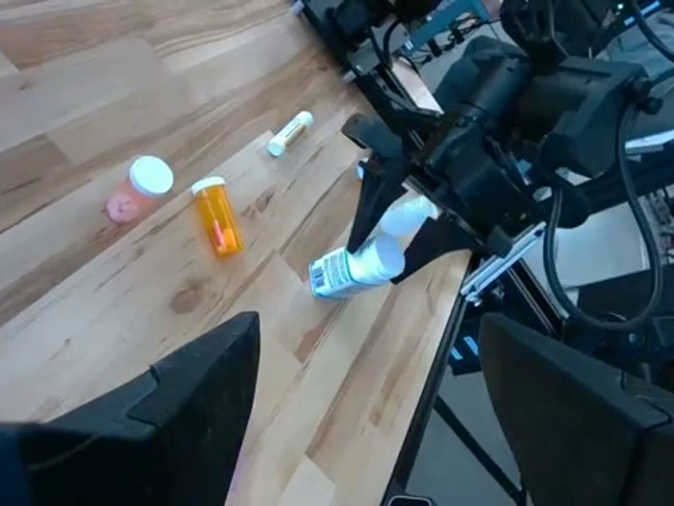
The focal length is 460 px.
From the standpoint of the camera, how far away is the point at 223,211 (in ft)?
1.238

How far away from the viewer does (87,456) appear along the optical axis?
43 mm

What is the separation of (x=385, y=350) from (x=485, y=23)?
1.313 feet

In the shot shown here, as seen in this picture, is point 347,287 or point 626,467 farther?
point 347,287

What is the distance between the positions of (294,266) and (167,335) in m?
0.141

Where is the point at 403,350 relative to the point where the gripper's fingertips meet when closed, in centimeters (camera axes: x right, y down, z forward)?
(6.4, 8.8, 39.4)

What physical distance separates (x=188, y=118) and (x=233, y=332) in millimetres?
365

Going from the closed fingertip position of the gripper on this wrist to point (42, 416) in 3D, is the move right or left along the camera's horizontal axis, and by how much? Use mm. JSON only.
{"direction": "left", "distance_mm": 184}

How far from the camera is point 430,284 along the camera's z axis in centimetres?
58.4

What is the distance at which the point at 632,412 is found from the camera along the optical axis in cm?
6.2

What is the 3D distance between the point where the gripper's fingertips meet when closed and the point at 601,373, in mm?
48

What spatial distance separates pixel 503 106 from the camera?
0.358 metres

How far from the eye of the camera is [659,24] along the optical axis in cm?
35.9

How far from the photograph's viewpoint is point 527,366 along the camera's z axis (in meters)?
0.085

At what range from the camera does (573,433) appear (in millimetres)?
72

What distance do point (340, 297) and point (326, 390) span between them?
0.295ft

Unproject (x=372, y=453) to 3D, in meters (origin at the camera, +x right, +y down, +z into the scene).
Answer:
(0.034, 0.188, 0.424)

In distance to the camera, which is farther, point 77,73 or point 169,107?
point 169,107

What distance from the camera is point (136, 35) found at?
402mm

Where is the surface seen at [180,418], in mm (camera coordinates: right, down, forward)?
(-22, 23, 62)

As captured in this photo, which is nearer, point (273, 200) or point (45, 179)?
point (45, 179)

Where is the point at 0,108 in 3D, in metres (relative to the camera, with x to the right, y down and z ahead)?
(-0.227, -0.097, 0.305)

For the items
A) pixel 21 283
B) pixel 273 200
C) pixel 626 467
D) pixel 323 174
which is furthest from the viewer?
pixel 323 174

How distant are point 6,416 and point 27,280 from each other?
81 millimetres

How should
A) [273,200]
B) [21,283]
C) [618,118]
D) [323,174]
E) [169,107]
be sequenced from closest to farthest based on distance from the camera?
[21,283] < [618,118] < [169,107] < [273,200] < [323,174]

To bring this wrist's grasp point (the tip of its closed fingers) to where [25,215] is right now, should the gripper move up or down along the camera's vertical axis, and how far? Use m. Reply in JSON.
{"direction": "up", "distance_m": 0.044}

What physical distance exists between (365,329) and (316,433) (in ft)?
0.402
